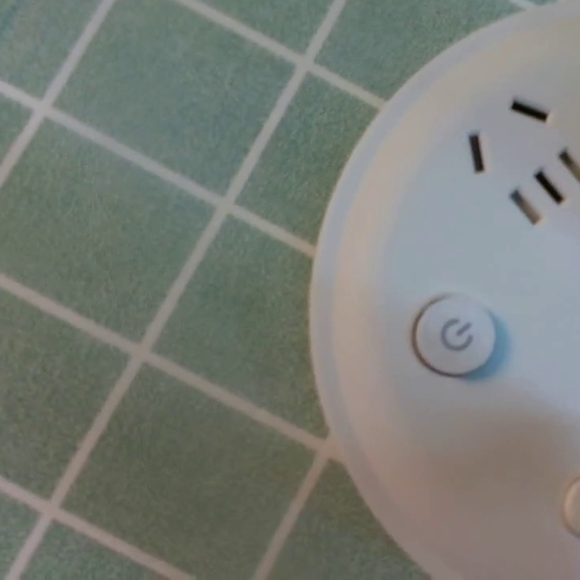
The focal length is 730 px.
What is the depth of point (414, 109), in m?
0.14
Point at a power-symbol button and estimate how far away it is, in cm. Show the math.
Position in the image: (454, 329)
Endpoints: (413, 335), (495, 335)
Apparent size = 495 - 413 = 82 px
Real size ~ 1.6 cm
Depth = focal length * real size / apparent size = 730 * 1.6 / 82 = 14.2 cm
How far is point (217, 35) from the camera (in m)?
0.17
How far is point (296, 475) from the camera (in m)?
0.16
